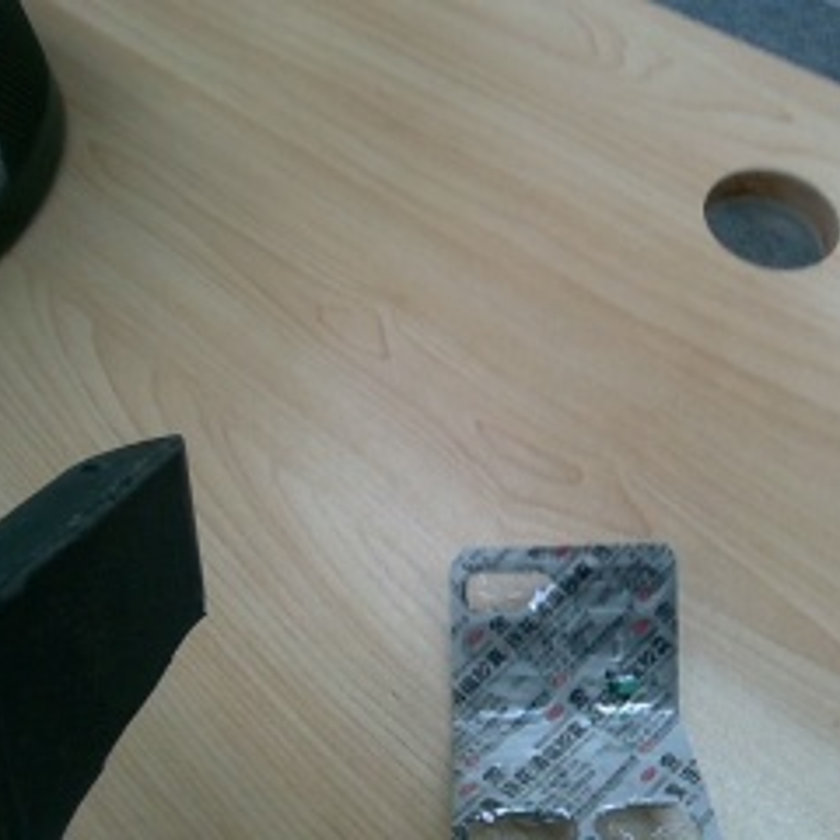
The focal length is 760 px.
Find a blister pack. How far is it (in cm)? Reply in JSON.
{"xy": [565, 691], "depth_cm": 19.1}
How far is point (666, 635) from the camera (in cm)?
19.2
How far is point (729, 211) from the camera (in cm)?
28.8
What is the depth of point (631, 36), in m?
0.33
